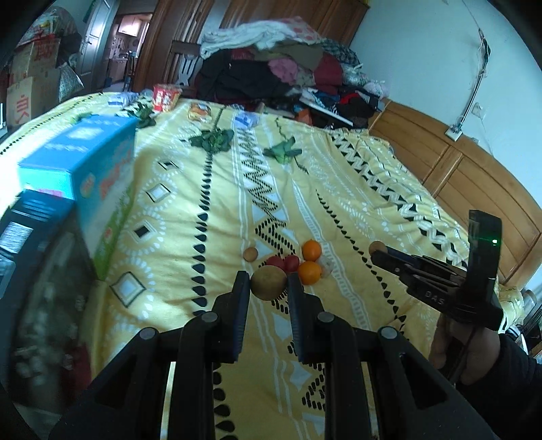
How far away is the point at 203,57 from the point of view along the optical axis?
3.431 ft

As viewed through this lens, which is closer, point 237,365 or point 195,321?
point 195,321

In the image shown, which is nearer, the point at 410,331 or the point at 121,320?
the point at 121,320

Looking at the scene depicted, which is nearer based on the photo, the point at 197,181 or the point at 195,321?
the point at 195,321

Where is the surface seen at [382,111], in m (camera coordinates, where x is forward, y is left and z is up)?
(1.165, -0.802, 0.819)

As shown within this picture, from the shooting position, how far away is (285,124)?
108.6 centimetres

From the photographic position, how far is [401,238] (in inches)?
20.06

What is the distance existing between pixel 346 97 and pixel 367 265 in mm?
1350

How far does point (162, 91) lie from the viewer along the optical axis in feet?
2.11

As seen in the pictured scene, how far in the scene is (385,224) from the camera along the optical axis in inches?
21.81

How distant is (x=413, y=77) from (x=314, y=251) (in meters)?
1.52

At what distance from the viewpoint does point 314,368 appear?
0.20m

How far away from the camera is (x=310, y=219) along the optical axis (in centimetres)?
46.1

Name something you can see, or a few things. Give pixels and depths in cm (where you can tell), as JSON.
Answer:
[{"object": "yellow patterned bedspread", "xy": [356, 190], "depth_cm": 70.5}, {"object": "blue cardboard box", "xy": [85, 169]}]

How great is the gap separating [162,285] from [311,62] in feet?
5.22

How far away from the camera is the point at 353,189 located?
70.2 centimetres

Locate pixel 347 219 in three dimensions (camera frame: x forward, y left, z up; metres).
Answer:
(0.514, -0.200, 0.016)

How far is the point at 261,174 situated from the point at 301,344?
518mm
